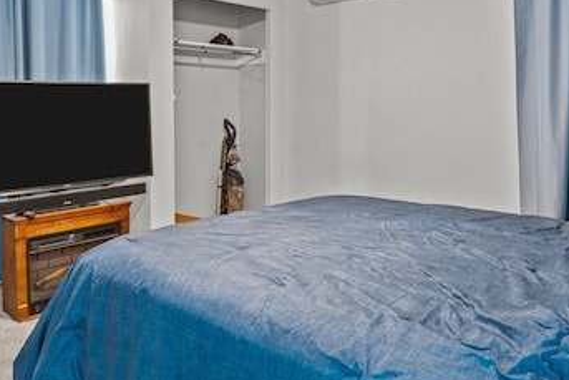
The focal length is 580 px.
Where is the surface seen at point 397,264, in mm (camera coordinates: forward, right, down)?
(1861, 366, 237)

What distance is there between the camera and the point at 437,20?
3817 millimetres

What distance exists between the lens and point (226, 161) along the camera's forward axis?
5.17 m

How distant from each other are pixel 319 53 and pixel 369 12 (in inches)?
23.2

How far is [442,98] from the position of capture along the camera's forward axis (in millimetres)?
3859

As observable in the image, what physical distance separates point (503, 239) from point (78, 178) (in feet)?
9.13

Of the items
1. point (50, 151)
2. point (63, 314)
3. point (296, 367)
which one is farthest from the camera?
point (50, 151)

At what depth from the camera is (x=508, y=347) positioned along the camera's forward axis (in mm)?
1217

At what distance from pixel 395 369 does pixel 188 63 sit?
160 inches

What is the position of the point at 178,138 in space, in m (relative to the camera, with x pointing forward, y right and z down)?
(4.95, -0.88, -0.44)

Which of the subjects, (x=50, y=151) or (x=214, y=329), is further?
(x=50, y=151)

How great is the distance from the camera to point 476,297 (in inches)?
60.1

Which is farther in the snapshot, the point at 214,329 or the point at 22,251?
the point at 22,251

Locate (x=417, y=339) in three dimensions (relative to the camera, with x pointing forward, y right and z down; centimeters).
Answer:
(129, 30, 33)

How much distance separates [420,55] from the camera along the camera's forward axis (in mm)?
3943

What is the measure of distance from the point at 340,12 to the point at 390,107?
89 centimetres

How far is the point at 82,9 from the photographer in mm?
4254

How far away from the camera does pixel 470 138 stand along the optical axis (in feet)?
12.3

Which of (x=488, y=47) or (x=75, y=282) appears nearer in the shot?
(x=75, y=282)

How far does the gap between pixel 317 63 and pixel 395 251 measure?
2.93 meters

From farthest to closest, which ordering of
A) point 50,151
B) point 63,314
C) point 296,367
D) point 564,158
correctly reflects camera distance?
point 50,151 → point 564,158 → point 63,314 → point 296,367

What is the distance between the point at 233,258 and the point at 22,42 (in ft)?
9.42

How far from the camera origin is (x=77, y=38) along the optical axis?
4.24 meters
